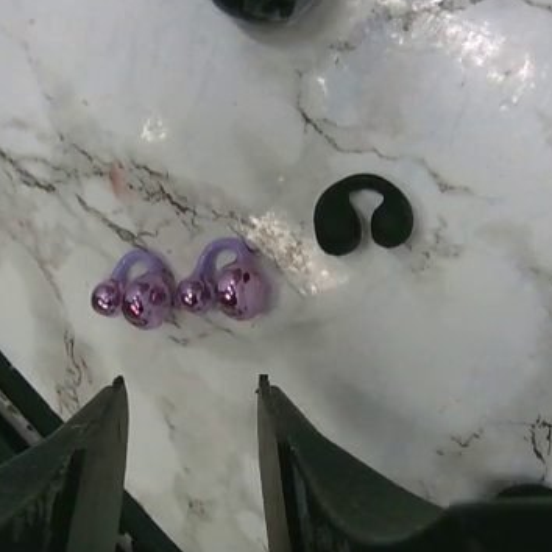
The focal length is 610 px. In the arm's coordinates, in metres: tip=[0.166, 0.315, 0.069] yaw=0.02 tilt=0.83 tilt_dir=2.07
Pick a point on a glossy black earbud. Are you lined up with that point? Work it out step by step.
Glossy black earbud: at (334, 217)
Where the gripper would land if it went straight down: (274, 357)
Offset right in the image ≈ 0.022 m
Offset up in the image ≈ 0.045 m
Image right, in the arm's axes = (cos(yaw), sin(yaw)) = (cos(0.02), sin(0.02)) = (1.000, 0.020)
Image up, in the arm's axes = (-sin(yaw), cos(yaw)) = (-0.020, 1.000)
Move = offset right · image right + offset up · image up = 0.022 · (1.000, 0.020) + 0.045 · (-0.020, 1.000) = (0.021, 0.045) m
Target = tip + move = (0.166, 0.315) + (0.021, 0.045) = (0.187, 0.360) m
Length of the move = √(0.021² + 0.045²) = 0.050 m
Lined up (within 0.02 m)? 0.050 ≥ 0.02, so no
